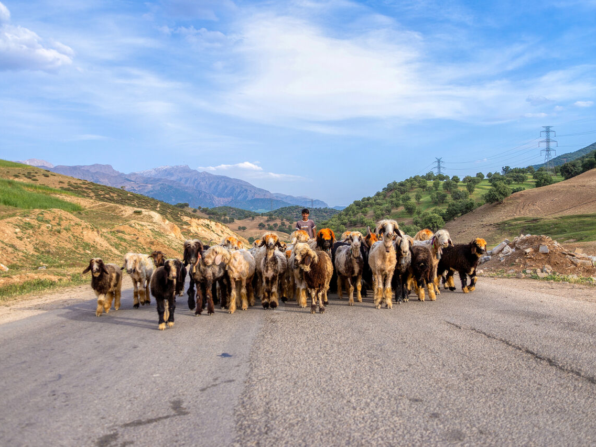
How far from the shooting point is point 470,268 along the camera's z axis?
12.0m

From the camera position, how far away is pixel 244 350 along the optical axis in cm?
654

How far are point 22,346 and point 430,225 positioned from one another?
222 ft

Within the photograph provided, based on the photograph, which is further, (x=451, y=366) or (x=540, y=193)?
(x=540, y=193)

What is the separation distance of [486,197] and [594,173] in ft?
64.2

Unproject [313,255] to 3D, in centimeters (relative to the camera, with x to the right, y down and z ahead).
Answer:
(38, 81, 1000)

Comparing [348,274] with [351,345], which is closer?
[351,345]

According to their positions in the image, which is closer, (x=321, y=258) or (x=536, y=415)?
(x=536, y=415)

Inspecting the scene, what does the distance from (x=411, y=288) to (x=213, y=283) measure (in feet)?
22.0

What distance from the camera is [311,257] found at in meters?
9.92

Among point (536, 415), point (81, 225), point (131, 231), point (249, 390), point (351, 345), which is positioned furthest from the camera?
point (131, 231)

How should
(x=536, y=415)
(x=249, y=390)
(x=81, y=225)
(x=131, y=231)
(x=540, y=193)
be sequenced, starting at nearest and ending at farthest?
1. (x=536, y=415)
2. (x=249, y=390)
3. (x=81, y=225)
4. (x=131, y=231)
5. (x=540, y=193)

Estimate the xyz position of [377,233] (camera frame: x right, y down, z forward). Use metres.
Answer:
(2.28, 0.30, 11.32)

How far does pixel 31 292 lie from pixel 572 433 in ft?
50.3

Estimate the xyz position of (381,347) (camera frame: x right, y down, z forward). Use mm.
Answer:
(1365, 2035, 6490)

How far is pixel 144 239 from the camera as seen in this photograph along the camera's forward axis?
34482 mm

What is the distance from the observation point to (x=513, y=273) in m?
18.0

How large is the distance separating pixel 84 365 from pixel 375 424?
14.8 ft

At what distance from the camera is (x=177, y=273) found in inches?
326

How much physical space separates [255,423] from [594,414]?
3443 millimetres

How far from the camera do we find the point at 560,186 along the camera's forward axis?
62394mm

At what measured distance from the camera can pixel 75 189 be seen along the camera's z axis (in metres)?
56.2

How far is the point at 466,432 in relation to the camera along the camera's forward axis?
3.75 meters
